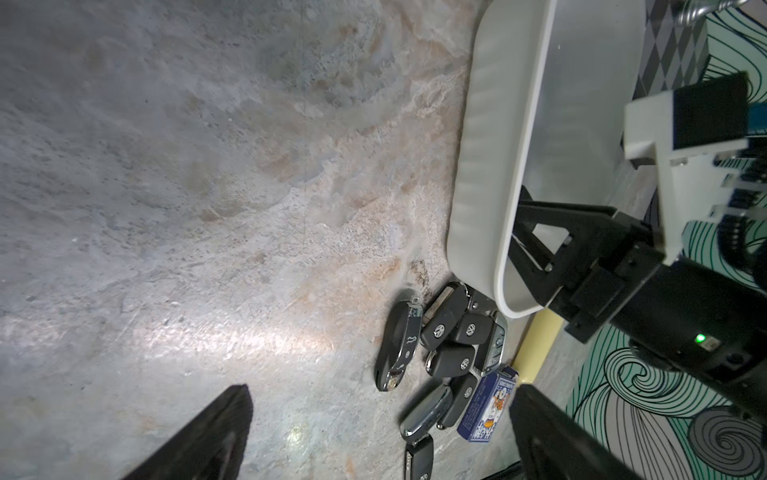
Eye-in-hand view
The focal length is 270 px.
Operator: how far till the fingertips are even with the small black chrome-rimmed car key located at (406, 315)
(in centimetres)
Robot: Approx. 11.1 cm.
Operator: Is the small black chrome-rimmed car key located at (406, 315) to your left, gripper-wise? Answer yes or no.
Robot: no
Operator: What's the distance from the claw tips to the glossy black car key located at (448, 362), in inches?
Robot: I'd put it at 8.0 in.
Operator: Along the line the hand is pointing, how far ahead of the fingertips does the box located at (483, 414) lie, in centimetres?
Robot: That'd be 15.3 cm.
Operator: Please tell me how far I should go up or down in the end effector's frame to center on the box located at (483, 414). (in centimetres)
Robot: The TCP, moving up or down in the gripper's own frame to center on the box located at (483, 414), needs to go 25.0 cm down.
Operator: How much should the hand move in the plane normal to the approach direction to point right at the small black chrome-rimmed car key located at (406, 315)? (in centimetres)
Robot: You'd move 2.2 cm to the right and 6.2 cm down.
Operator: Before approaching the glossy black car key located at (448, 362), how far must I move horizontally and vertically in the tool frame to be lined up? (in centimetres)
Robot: In the gripper's own frame, pointing the fingers straight at the glossy black car key located at (448, 362) calls for a shift of 7.1 cm to the right and 13.8 cm down.
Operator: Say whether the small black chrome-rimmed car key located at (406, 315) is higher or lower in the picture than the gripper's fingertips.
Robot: In the picture, the small black chrome-rimmed car key located at (406, 315) appears higher than the gripper's fingertips.
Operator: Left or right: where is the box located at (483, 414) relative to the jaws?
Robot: The box located at (483, 414)? right.
